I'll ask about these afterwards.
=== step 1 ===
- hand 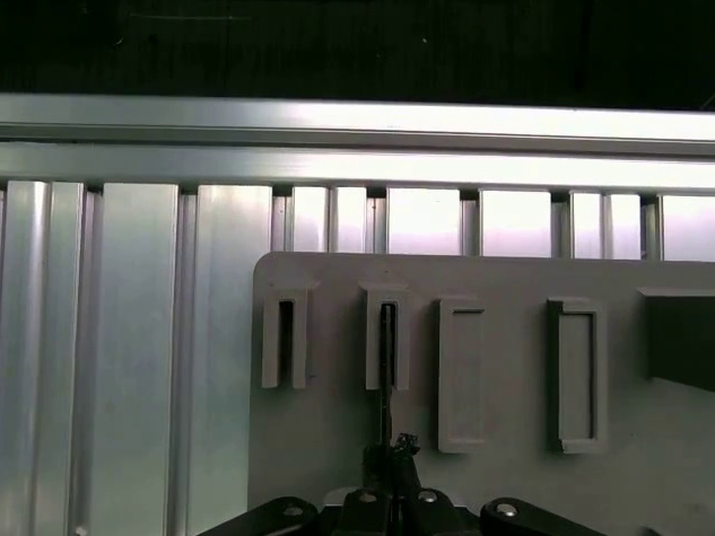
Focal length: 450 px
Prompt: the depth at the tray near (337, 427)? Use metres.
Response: Estimated at 0.177 m.

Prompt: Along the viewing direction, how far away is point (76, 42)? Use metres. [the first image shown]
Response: Looks like 1.009 m.

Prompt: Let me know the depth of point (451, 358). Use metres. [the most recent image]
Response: The camera is 0.171 m from point (451, 358).

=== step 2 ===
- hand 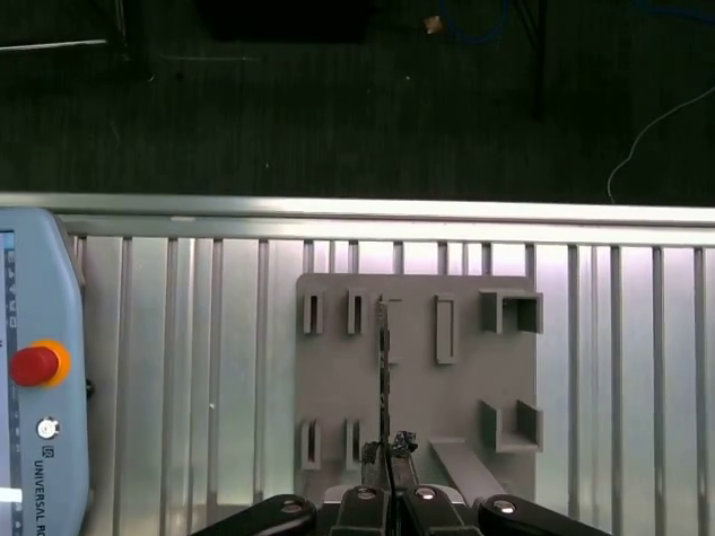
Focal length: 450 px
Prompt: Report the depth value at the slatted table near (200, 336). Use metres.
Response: Somewhere near 0.387 m.

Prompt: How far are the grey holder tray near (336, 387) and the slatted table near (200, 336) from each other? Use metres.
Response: Roughly 0.126 m.

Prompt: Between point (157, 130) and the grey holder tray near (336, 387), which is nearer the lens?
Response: The grey holder tray near (336, 387) is closest.

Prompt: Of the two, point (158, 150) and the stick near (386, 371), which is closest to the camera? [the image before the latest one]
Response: The stick near (386, 371) is closest.

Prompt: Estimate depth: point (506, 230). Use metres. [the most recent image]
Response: Somewhere near 0.403 m.

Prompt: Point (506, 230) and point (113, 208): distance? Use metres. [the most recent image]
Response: ~0.348 m

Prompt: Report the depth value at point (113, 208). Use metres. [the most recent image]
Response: It's 0.388 m away.

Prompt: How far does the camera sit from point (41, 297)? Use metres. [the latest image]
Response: 0.342 m.

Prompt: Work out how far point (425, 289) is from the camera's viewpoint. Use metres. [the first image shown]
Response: I'd estimate 0.181 m.

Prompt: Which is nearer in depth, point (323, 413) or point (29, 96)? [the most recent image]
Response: Should be point (323, 413).

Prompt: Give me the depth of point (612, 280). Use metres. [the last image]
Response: Roughly 0.405 m from the viewpoint.

